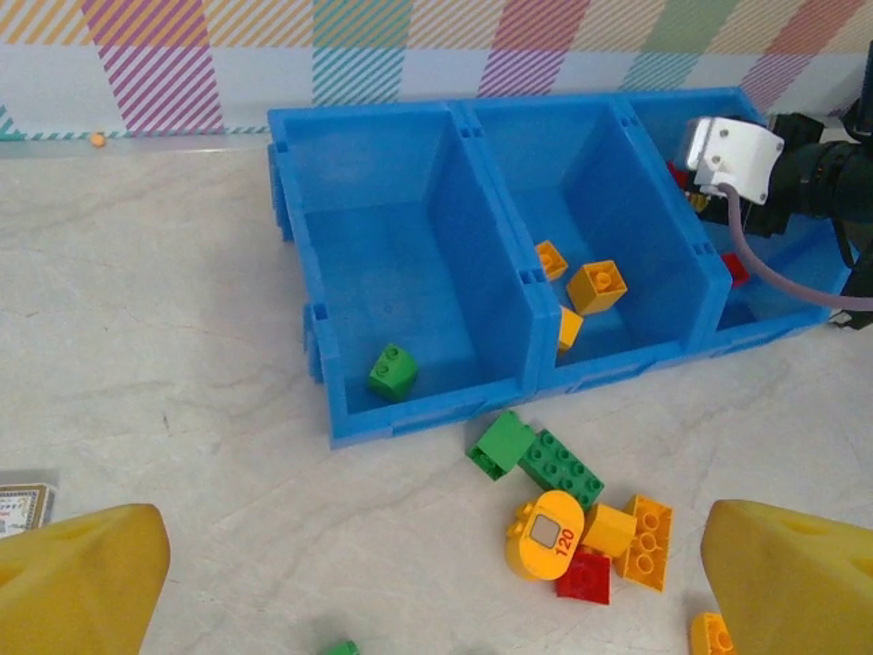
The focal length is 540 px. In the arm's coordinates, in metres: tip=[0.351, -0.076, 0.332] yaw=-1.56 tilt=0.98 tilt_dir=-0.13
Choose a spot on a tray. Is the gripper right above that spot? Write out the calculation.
Tray: pixel (409, 416)
Going straight down, the gripper lands at: (335, 604)
Gap right in the image ≈ 0.039 m
Gap up in the image ≈ 0.114 m
Image right, in the arm's axes = (cos(yaw), sin(yaw)) = (cos(-1.56), sin(-1.56)) = (0.011, -1.000)
Image up, in the arm's axes = (-sin(yaw), cos(yaw)) = (1.000, 0.011)
Move = gap right * image right + gap up * image up = 0.039 * (0.011, -1.000) + 0.114 * (1.000, 0.011) = (0.114, -0.038) m
Target = tip + move = (0.351, -0.076) + (0.114, -0.038) = (0.465, -0.114) m
Length of the move = sqrt(0.114^2 + (-0.038)^2) = 0.120 m
Lined up (within 0.02 m)? 0.120 >= 0.02, so no
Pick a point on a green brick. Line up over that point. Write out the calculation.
Green brick: pixel (394, 369)
Going straight down, the gripper lands at: (335, 604)
Gap right in the image ≈ 0.031 m
Gap up in the image ≈ 0.160 m
Image right, in the arm's axes = (cos(yaw), sin(yaw)) = (cos(-1.56), sin(-1.56)) = (0.011, -1.000)
Image up, in the arm's axes = (-sin(yaw), cos(yaw)) = (1.000, 0.011)
Move = gap right * image right + gap up * image up = 0.031 * (0.011, -1.000) + 0.160 * (1.000, 0.011) = (0.160, -0.029) m
Target = tip + move = (0.351, -0.076) + (0.160, -0.029) = (0.511, -0.105) m
Length of the move = sqrt(0.160^2 + (-0.029)^2) = 0.163 m
Lined up before the move (within 0.02 m)? 0.163 >= 0.02, so no
